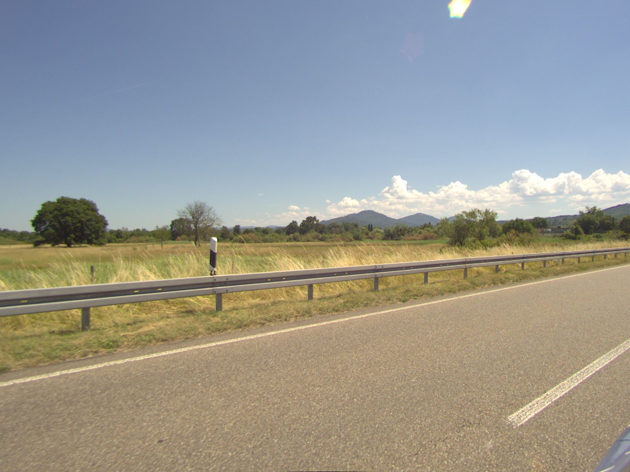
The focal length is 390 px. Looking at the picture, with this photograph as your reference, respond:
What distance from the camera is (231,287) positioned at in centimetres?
687

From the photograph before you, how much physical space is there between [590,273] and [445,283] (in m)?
7.32

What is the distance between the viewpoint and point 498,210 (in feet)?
172

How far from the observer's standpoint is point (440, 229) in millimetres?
58220

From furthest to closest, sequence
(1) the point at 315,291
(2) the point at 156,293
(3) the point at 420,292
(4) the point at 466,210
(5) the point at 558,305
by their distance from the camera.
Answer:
(4) the point at 466,210 → (1) the point at 315,291 → (3) the point at 420,292 → (5) the point at 558,305 → (2) the point at 156,293

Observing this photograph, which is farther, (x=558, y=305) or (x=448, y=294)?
(x=448, y=294)

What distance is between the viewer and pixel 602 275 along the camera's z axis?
13362 millimetres

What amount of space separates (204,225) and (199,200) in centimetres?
503

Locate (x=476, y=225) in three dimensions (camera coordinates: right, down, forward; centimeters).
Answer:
(2267, -147, 5399)

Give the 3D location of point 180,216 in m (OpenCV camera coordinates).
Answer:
(-26.35, -3.79, 77.56)

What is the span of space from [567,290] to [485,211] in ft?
150

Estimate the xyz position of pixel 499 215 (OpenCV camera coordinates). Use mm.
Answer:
(25087, -2655, 52429)

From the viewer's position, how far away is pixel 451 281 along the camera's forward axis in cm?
1065

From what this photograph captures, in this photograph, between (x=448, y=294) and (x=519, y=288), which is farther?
(x=519, y=288)

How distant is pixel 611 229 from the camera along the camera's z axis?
60.6 meters

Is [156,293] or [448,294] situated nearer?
[156,293]

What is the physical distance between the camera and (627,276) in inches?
506

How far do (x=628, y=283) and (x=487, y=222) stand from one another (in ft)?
147

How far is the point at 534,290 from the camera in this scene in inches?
392

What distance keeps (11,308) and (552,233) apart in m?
51.0

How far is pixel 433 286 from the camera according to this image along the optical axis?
9829 millimetres

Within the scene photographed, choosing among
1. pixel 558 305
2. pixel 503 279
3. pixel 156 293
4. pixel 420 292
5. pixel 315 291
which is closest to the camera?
pixel 156 293

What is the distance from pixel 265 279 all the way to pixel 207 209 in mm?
75019
